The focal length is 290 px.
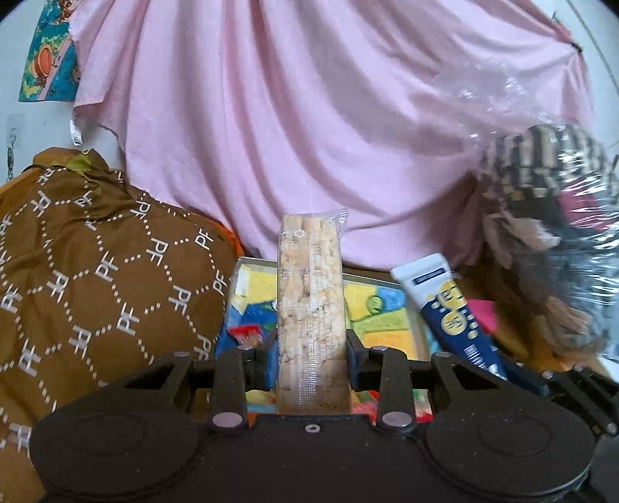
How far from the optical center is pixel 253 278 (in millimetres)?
504

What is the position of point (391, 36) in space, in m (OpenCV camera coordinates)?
(0.150, -0.441, 0.409)

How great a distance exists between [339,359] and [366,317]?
40.2cm

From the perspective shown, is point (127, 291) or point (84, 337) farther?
point (127, 291)

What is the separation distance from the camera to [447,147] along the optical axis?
552 millimetres

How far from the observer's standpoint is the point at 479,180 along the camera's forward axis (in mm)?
484

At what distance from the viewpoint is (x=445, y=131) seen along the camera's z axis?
523mm

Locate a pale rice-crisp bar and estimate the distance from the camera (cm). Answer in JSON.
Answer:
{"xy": [310, 306], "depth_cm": 14.8}

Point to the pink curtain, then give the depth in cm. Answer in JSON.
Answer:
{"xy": [310, 136], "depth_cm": 47.6}

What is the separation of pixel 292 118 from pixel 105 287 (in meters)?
0.398

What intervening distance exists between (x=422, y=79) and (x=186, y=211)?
1.711 feet

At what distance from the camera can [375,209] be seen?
56.5 cm

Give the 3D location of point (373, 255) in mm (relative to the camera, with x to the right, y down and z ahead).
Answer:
(128, -23, 601)

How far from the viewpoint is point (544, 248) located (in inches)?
15.99

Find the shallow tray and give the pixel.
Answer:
(236, 279)

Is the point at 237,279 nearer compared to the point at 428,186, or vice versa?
the point at 237,279

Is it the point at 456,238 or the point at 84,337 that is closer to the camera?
the point at 84,337

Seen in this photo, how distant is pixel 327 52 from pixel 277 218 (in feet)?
1.048

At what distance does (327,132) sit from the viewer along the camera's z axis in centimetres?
48.2

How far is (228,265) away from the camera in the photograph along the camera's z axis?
1.421ft
